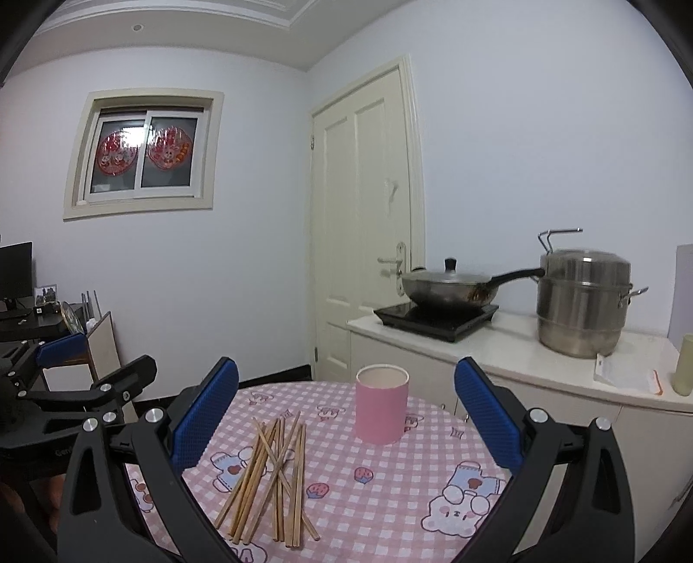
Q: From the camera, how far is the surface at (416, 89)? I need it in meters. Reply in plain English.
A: Relative to the camera, the surface at (416, 89) sits at a depth of 1.042 meters.
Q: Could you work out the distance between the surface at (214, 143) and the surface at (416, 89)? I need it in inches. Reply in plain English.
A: The real-world distance between the surface at (214, 143) and the surface at (416, 89) is approximately 49.8 inches.
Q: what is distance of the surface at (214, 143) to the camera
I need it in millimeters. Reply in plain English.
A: The surface at (214, 143) sits 1427 millimeters from the camera.
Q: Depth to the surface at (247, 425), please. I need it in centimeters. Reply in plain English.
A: From the lens, the surface at (247, 425) is about 39.9 centimeters away.
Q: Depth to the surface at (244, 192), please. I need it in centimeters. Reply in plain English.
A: Relative to the camera, the surface at (244, 192) sits at a depth of 160.6 centimeters.
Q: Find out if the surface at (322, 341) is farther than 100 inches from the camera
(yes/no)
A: no
